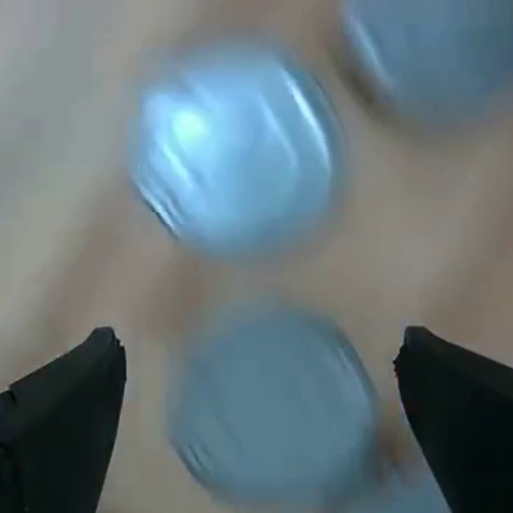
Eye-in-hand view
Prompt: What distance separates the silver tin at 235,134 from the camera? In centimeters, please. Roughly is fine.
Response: 23 cm

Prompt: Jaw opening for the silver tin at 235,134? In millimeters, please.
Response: 99 mm

